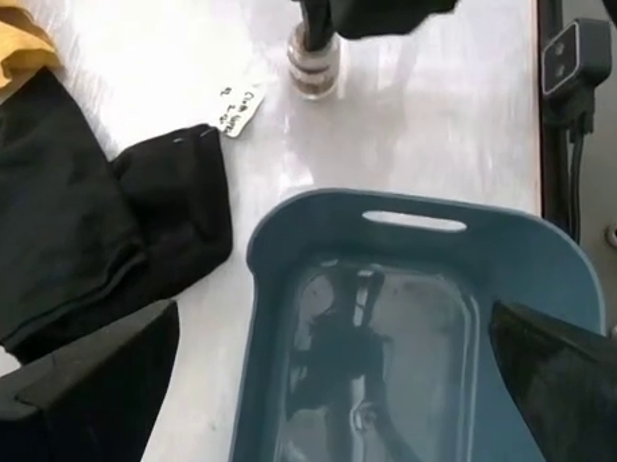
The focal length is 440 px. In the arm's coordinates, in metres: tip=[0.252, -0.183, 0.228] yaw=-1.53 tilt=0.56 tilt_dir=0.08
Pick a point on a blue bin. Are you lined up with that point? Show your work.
Blue bin: pixel (425, 231)
Spot straight below the gripper: (322, 333)
Error right in the picture ≈ 0.068 m
Error up in the picture ≈ 0.065 m
Picture right, in the arm's axes = (cos(yaw), sin(yaw)) = (cos(-1.53), sin(-1.53)) = (0.041, -0.999)
Picture up, in the arm's axes = (-sin(yaw), cos(yaw)) = (0.999, 0.041)
Move = error right × picture right + error up × picture up = 0.068 × (0.041, -0.999) + 0.065 × (0.999, 0.041) = (0.068, -0.065) m
Target = tip + move = (0.252, -0.183) + (0.068, -0.065) = (0.320, -0.248) m
Length of the move = √(0.068² + (-0.065)²) = 0.094 m
Lined up (within 0.02 m)? 0.094 ≥ 0.02, so no
